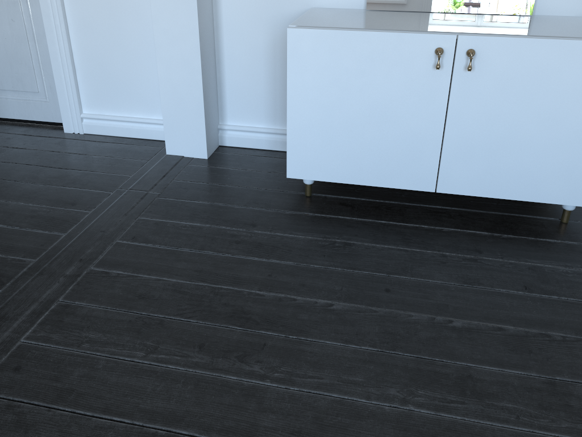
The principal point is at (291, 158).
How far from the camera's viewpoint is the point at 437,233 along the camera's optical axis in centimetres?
192

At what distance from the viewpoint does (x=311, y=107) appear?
6.35 ft

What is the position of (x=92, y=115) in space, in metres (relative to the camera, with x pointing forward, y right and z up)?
(2.79, -1.11, 0.24)

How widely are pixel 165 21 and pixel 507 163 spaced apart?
1.58 meters

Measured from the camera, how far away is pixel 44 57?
2788 millimetres

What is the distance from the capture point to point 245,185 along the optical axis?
7.48 ft

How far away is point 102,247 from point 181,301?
1.48 feet

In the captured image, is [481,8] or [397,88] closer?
[397,88]

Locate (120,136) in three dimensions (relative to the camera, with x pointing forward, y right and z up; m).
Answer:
(2.81, -0.96, 0.12)

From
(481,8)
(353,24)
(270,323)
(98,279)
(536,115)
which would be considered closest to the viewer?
(270,323)

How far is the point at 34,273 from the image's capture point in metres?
1.67

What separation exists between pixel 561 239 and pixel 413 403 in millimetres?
1020

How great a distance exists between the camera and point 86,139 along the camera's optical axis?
9.11ft

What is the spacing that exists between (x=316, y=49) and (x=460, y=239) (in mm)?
892

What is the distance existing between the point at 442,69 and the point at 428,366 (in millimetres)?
994

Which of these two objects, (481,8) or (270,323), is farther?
(481,8)

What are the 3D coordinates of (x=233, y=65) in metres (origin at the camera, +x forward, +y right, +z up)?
(2.53, -0.29, 0.47)

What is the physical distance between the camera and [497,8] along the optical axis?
6.98 feet

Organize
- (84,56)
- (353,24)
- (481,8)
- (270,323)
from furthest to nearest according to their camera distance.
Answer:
1. (353,24)
2. (84,56)
3. (481,8)
4. (270,323)

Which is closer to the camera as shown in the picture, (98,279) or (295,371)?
(295,371)

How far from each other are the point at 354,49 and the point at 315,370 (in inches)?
42.8

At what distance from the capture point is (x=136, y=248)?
5.96ft

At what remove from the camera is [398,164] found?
6.42 feet
